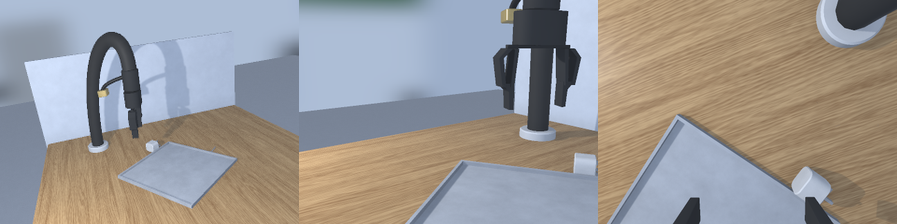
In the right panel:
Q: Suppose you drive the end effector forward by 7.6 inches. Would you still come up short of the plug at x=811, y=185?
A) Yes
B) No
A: B
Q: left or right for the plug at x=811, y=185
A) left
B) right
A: B
